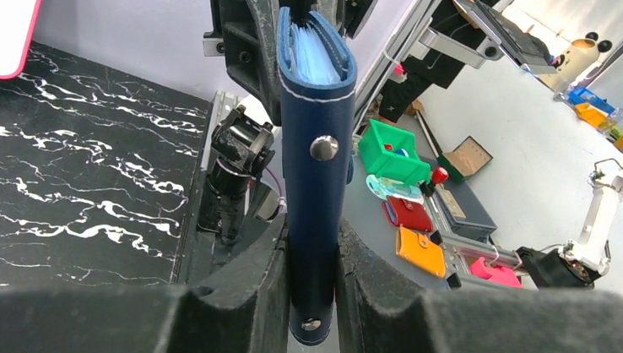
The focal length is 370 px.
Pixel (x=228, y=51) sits 0.188 m from the camera.
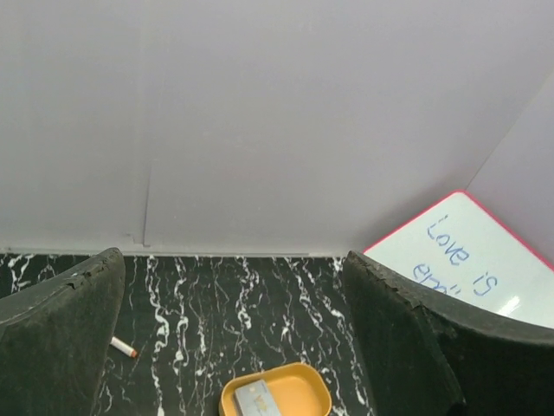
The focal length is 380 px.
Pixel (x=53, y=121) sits 0.623 m from the camera.
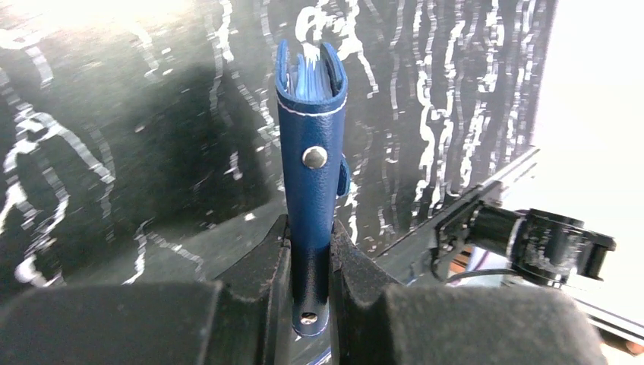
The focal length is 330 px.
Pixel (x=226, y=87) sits 0.174 m from the camera.
